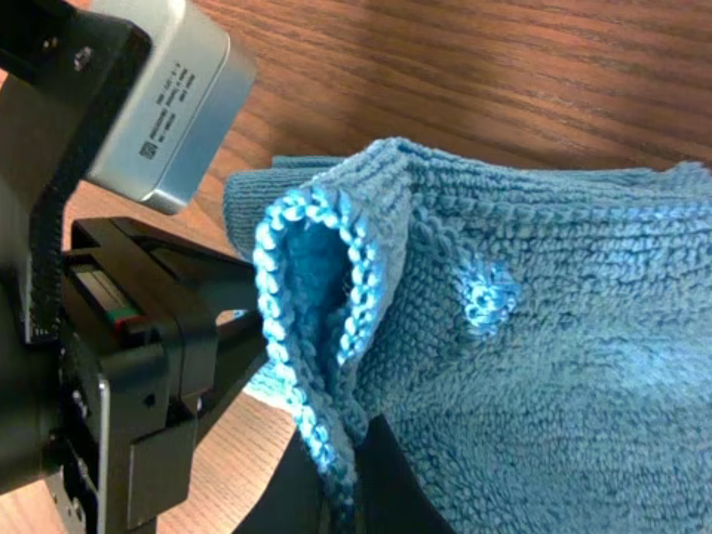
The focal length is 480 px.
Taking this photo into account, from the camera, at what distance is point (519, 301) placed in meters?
0.132

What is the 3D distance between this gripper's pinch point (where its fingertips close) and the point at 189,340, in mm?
37

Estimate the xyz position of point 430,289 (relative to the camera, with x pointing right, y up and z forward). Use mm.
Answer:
(19, -6, 126)

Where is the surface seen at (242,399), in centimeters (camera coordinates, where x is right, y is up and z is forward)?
(-5.3, -6.2, 22.4)

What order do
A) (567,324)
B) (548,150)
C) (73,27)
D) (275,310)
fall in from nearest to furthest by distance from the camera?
(275,310), (73,27), (567,324), (548,150)

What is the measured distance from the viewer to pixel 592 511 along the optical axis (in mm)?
138

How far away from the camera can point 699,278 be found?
0.419 feet

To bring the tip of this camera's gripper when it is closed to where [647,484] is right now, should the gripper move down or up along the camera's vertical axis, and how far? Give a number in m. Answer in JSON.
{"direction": "down", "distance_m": 0.027}

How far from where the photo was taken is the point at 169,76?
96 millimetres

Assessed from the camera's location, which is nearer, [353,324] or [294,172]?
[353,324]

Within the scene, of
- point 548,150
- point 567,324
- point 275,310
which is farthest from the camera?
point 548,150

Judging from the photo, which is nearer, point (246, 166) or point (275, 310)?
point (275, 310)

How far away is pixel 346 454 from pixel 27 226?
0.076 metres

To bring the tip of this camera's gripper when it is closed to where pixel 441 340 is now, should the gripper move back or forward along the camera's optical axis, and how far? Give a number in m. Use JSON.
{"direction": "forward", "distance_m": 0.039}

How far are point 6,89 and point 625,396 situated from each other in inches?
7.11

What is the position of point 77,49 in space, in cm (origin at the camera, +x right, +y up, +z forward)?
(-5.7, 4.4, 9.5)

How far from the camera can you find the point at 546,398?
0.470ft

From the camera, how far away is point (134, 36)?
8.8 cm

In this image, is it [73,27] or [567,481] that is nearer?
[73,27]

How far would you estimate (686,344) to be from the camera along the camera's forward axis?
13.4 centimetres

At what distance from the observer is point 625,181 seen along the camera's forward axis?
14.1cm

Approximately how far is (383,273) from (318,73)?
14.2cm

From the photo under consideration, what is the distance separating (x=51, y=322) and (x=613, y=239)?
138mm

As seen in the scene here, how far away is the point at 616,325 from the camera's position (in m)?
0.135

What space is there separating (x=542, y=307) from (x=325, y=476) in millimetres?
87

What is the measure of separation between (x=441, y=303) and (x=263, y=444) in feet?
0.434

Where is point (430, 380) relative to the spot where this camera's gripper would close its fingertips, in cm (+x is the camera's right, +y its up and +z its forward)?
(2.6, 0.2, 4.5)
